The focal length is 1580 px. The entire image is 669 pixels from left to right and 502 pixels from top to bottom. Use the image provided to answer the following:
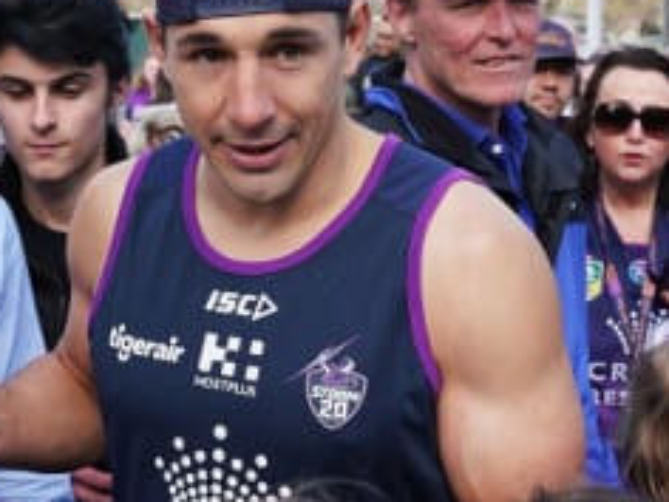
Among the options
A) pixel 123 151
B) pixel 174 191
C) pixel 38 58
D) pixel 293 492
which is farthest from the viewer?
pixel 123 151

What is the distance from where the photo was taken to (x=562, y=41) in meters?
8.52

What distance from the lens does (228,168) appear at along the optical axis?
2.56m

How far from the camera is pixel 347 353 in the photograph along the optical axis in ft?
7.89

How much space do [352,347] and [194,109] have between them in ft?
1.57

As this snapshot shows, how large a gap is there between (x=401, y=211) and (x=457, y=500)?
1.51 feet

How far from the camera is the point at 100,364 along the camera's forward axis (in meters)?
2.67

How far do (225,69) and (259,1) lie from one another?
12 centimetres

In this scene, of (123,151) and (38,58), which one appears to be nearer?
(38,58)

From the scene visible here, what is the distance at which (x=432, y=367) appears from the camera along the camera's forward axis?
2390 millimetres

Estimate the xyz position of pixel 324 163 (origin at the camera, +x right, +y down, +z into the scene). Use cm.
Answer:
(-2, -14, 257)

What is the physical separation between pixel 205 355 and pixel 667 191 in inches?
133

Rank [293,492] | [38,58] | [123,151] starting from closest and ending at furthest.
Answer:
[293,492] → [38,58] → [123,151]

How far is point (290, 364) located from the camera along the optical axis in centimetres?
243

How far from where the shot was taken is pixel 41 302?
171 inches

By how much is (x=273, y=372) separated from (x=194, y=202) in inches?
15.7

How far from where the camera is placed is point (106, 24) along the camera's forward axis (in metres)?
4.66

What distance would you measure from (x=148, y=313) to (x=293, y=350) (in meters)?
0.30

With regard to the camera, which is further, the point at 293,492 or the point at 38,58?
the point at 38,58

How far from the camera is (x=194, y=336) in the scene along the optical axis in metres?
2.53

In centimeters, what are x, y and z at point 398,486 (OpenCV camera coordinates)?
(10, 36, 242)

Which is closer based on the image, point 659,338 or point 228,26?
point 228,26

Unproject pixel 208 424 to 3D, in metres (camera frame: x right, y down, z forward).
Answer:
(-0.20, 0.27, 2.49)
